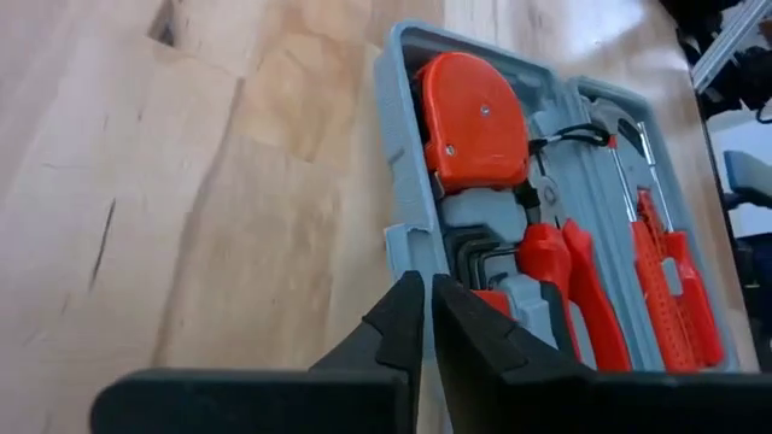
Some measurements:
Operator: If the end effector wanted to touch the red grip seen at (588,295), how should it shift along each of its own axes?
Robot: Right 7.3cm / down 3.0cm / forward 4.6cm.
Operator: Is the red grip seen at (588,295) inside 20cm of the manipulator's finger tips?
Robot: Yes.
